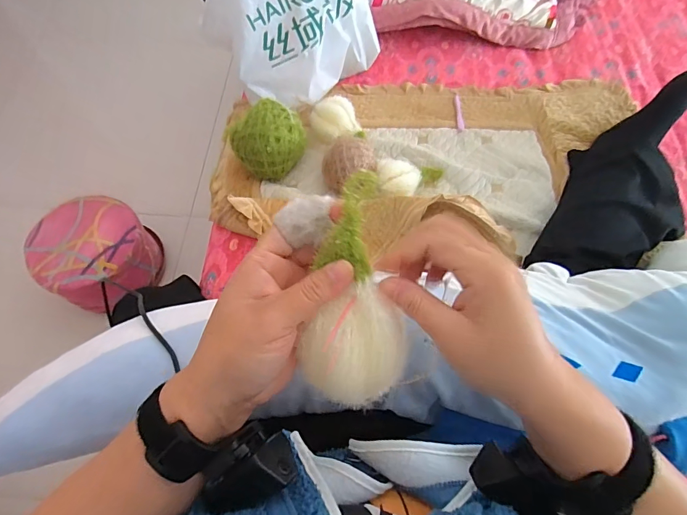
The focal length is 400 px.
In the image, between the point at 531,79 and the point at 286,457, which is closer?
the point at 286,457

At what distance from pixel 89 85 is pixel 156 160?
1.492 feet

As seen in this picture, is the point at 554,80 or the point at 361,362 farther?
the point at 554,80

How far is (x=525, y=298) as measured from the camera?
230mm

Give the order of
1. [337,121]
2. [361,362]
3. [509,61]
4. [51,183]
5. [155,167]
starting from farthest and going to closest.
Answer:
[155,167]
[51,183]
[509,61]
[337,121]
[361,362]

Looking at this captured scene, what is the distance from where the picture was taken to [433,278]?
299 millimetres

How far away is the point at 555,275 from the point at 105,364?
50.9 centimetres

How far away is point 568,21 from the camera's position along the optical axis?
36.28 inches

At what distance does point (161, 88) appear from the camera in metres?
2.14

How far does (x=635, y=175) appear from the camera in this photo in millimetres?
692

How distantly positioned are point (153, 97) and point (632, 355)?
2.33m

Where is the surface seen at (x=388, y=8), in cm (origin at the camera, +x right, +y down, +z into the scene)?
(9.9, -54.3, 86.3)

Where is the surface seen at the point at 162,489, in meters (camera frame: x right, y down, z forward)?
(-0.120, 0.154, 0.263)

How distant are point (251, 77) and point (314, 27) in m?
0.15

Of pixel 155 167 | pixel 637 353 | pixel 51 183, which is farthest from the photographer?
pixel 155 167

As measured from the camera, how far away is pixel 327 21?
0.73 meters

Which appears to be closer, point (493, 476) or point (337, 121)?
point (493, 476)

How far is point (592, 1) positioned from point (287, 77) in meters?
0.85

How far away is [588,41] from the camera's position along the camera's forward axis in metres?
0.94

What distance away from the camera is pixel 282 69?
752mm

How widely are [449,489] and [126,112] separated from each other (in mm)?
2239

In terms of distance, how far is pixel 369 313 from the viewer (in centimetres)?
25.4

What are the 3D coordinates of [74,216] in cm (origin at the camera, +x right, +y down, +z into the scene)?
(-71.6, -10.9, 105.5)
